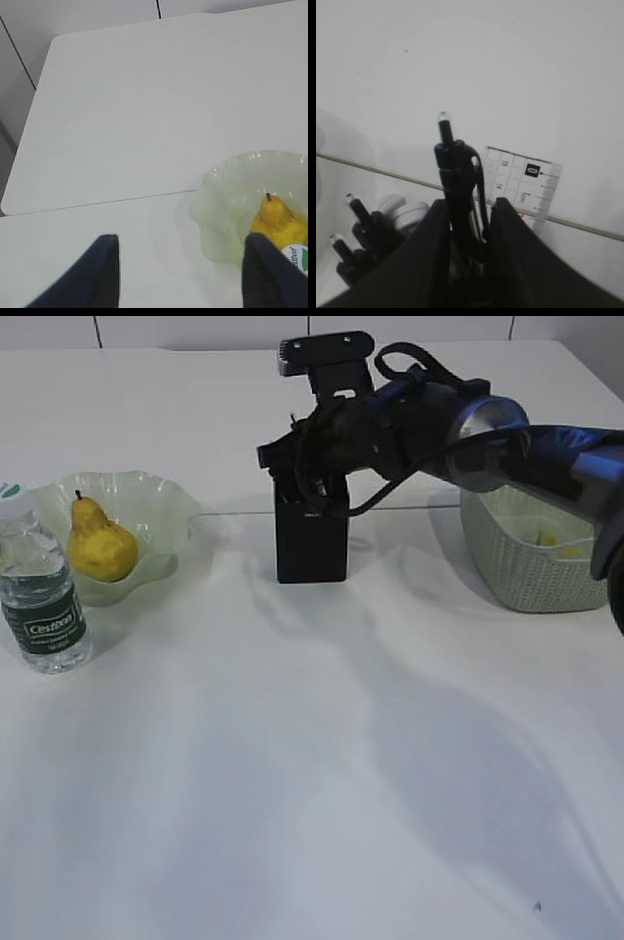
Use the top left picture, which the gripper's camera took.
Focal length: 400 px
Measured from the camera, the pear at (x=274, y=220) is 48.7 cm away.
Measured from the camera, the spot at (x=79, y=91) is 90.5 cm away.
Measured from the camera, the plate at (x=237, y=193) is 59.8 cm away.
Measured from the camera, the spot at (x=206, y=131) is 73.4 cm away.
Measured from the camera, the bottle cap at (x=301, y=259) is 33.2 cm away.
